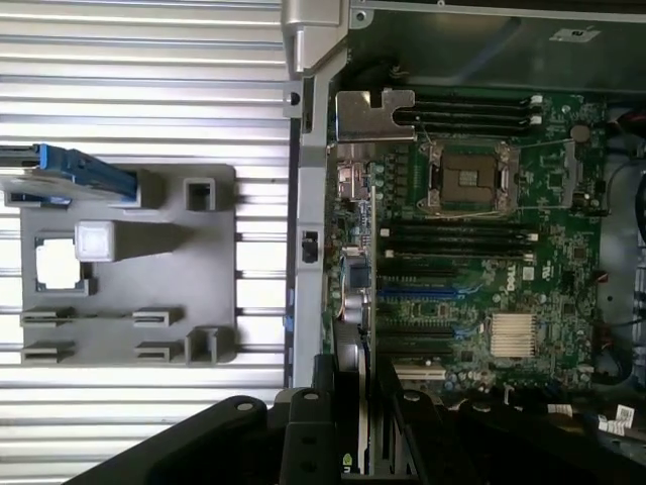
### The CPU socket: how wide (cm)? Digits only.
8.4

